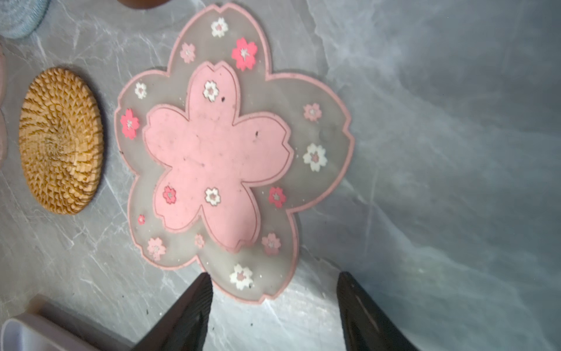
1. Which way should I jog the tool to line it up with the pink flower coaster at [234, 156], left or right?
left
2. what's the forward distance to the pink flower coaster at [234, 156] from the fingertips along the gripper's axis
(Unit: centimetres)
4.2
3. Test item: indicate whether the rattan coaster at [61, 128] is located left or right of the gripper.
left
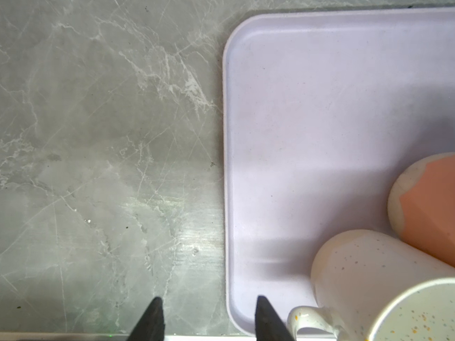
4. Which way should I jog the tool to line it up with the white speckled mug, left or right?
right
5. what's the forward distance to the white speckled mug from the fingertips along the gripper's axis
(Unit: centimetres)
4.9
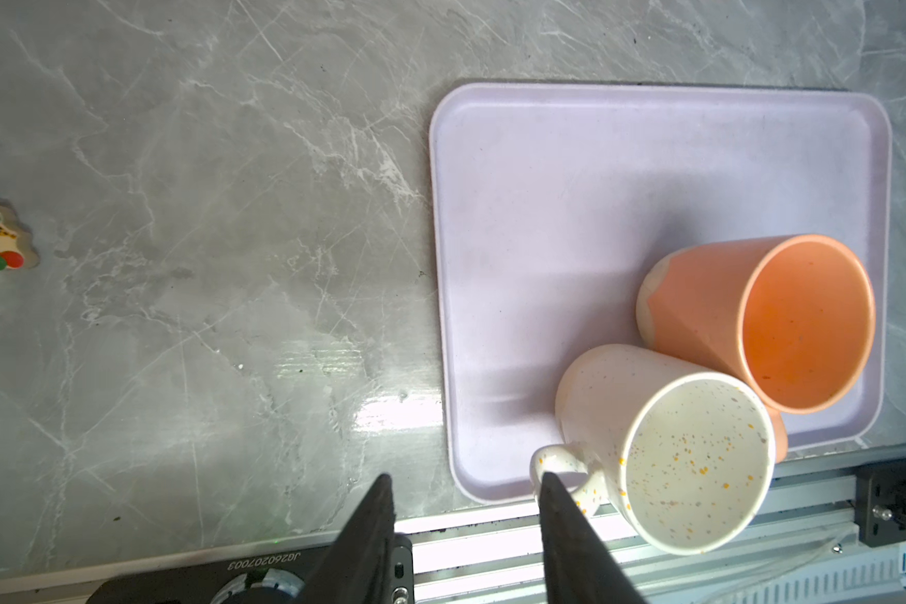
6. Which way should I jog the tool to line it up with the white speckled mug at [667, 427], left or right?
right
7. what's the forward distance to the white speckled mug at [667, 427] from the fingertips along the gripper's axis
(Unit: centimetres)
11.9
